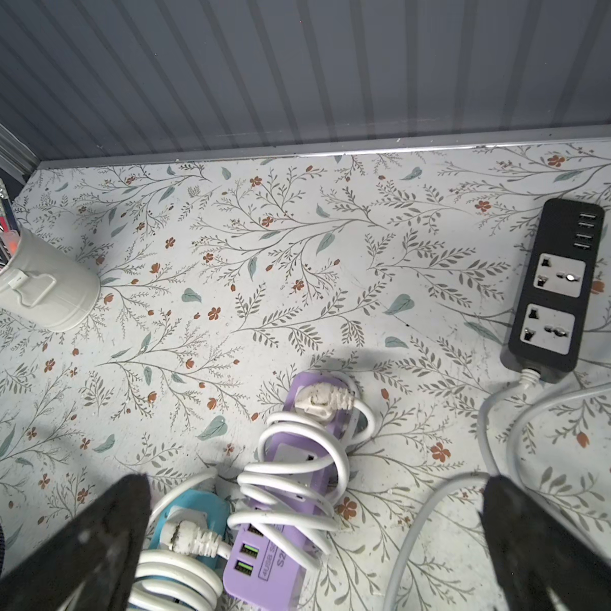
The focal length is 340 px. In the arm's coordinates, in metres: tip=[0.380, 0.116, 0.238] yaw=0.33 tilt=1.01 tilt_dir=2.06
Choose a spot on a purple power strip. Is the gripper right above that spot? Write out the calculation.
Purple power strip: pixel (284, 503)
Going straight down, the gripper lands at: (385, 508)
Gap right in the image ≈ -0.062 m
Gap up in the image ≈ 0.001 m
Image right, in the arm's axes = (cos(yaw), sin(yaw)) = (cos(0.33), sin(0.33)) = (0.946, 0.324)
Image up, in the arm's axes = (-sin(yaw), cos(yaw)) = (-0.324, 0.946)
Move = gap right × image right + gap up × image up = -0.062 × (0.946, 0.324) + 0.001 × (-0.324, 0.946) = (-0.059, -0.019) m
Goal = tip + move = (0.380, 0.116) + (-0.059, -0.019) = (0.321, 0.097) m
Length of the move = √((-0.059)² + (-0.019)²) = 0.062 m
Lined up (within 0.02 m)? 0.062 ≥ 0.02, so no
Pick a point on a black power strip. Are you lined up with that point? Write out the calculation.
Black power strip: pixel (553, 291)
Going straight down, the gripper lands at: (385, 508)
Gap right in the image ≈ 0.159 m
Gap up in the image ≈ 0.152 m
Image right, in the arm's axes = (cos(yaw), sin(yaw)) = (cos(0.33), sin(0.33)) = (0.946, 0.324)
Image up, in the arm's axes = (-sin(yaw), cos(yaw)) = (-0.324, 0.946)
Move = gap right × image right + gap up × image up = 0.159 × (0.946, 0.324) + 0.152 × (-0.324, 0.946) = (0.101, 0.195) m
Goal = tip + move = (0.380, 0.116) + (0.101, 0.195) = (0.481, 0.311) m
Length of the move = √(0.101² + 0.195²) = 0.220 m
Lined up (within 0.02 m)? 0.220 ≥ 0.02, so no
